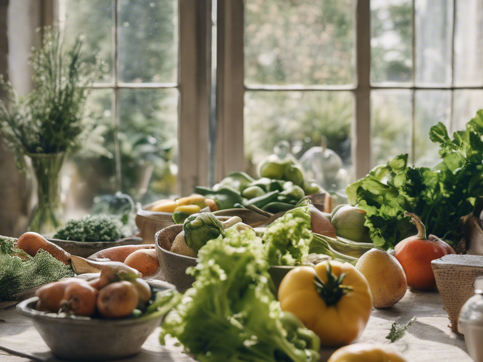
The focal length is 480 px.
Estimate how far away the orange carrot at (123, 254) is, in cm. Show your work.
Opposite edges: (86, 257), (153, 249)
True span: about 16.9 cm
Apparent span = sqrt((153 - 86)^2 + (257 - 249)^2) = 67 px
Distance = focal length * true span / apparent span = 480 * 16.9 / 67 = 121.1 cm
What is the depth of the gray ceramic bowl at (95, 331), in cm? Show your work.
Opposite edges: (16, 311), (175, 288)
True span: about 22.2 cm
Apparent span = sqrt((175 - 16)^2 + (311 - 288)^2) = 161 px
Distance = focal length * true span / apparent span = 480 * 22.2 / 161 = 66.2 cm
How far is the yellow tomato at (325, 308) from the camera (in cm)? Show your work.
Opposite edges: (277, 298), (372, 298)
True span: about 13.9 cm
Apparent span = 372 - 277 = 95 px
Distance = focal length * true span / apparent span = 480 * 13.9 / 95 = 70.2 cm
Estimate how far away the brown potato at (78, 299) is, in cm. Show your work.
Opposite edges: (60, 301), (96, 301)
True span: about 4.9 cm
Apparent span = 96 - 60 = 36 px
Distance = focal length * true span / apparent span = 480 * 4.9 / 36 = 65.3 cm
